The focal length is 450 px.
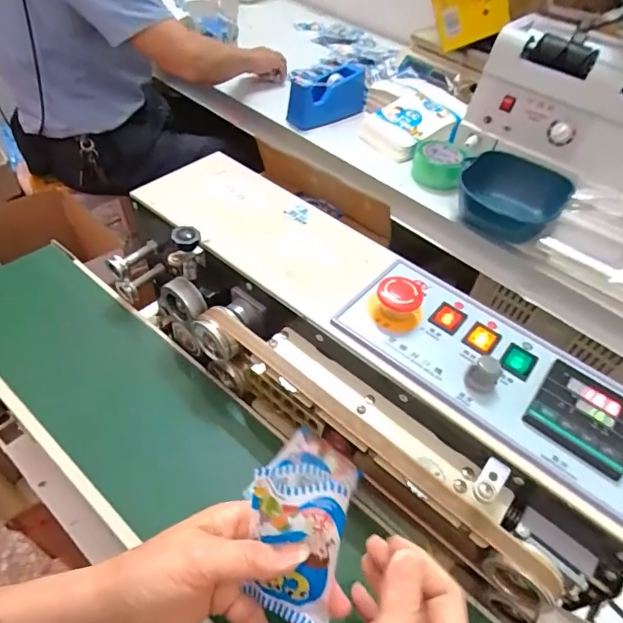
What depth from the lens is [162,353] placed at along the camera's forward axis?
1.771 ft

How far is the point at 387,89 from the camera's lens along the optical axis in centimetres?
117.8

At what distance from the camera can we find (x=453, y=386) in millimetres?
357

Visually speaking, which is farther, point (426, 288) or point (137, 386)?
point (137, 386)

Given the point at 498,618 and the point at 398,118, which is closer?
the point at 498,618

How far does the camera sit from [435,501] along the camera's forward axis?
12.80 inches

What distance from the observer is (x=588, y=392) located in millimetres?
356

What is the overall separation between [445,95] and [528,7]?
0.840 feet

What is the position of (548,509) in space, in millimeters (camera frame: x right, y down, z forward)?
(174, 145, 330)

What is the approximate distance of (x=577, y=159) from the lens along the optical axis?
89.2 cm

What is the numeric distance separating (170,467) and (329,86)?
904 millimetres

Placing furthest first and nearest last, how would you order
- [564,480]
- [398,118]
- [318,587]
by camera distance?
[398,118] > [564,480] > [318,587]

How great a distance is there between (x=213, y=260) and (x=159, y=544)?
256 millimetres

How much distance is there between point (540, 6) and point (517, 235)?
1.759 ft

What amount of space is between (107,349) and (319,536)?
0.382 meters

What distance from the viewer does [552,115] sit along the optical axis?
89.2cm

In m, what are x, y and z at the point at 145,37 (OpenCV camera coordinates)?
(-0.322, -0.531, 0.873)

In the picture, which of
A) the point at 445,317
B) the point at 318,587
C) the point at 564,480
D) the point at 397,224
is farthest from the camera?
the point at 397,224

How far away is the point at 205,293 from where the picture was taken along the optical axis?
454 mm

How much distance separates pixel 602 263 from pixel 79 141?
1112mm

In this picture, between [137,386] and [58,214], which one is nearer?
[137,386]

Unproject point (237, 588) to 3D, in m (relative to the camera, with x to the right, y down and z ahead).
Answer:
(-0.049, 0.182, 0.296)

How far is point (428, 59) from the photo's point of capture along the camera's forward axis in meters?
1.235
